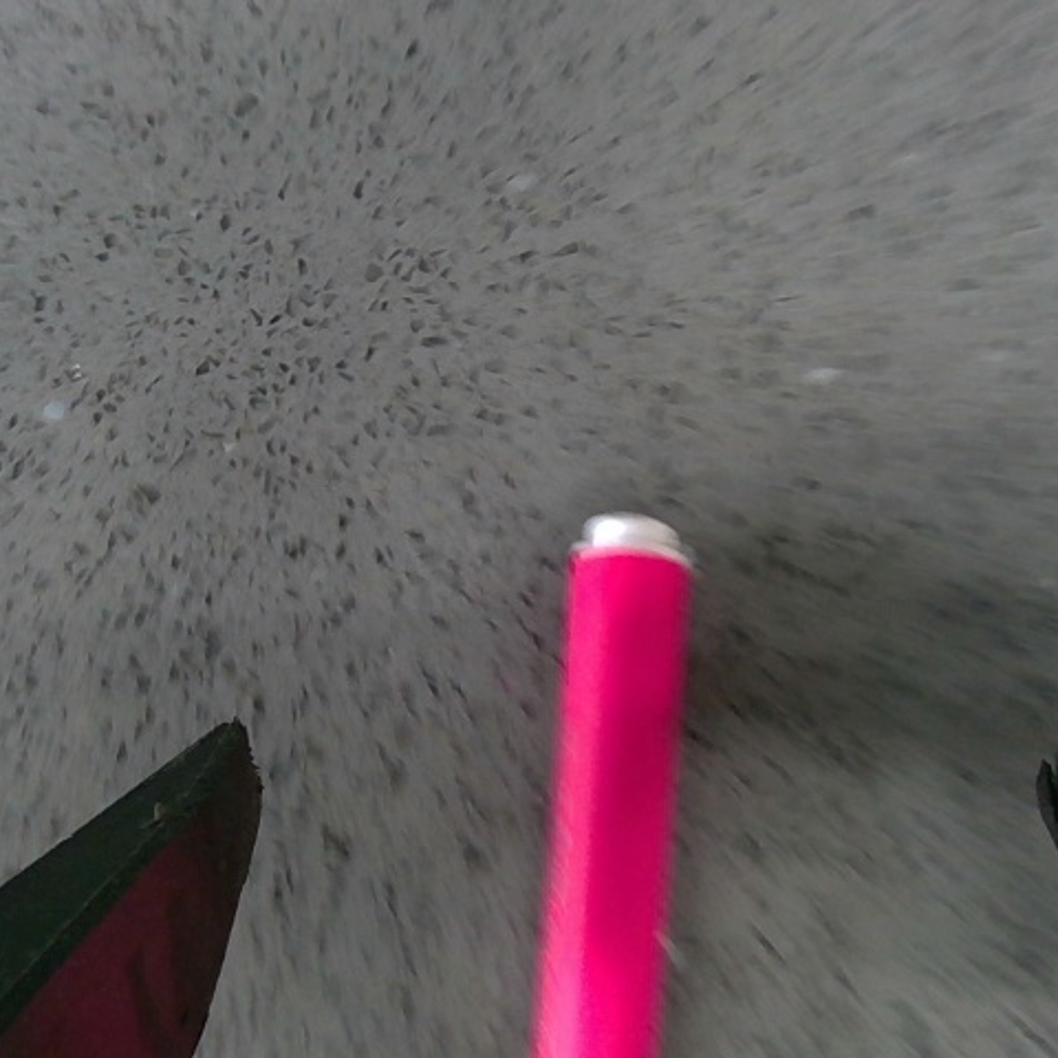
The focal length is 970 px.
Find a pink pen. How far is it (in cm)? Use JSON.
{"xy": [609, 772], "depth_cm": 12.8}
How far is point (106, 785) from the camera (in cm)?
15.0
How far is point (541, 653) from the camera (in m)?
0.142
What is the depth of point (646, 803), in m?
0.128
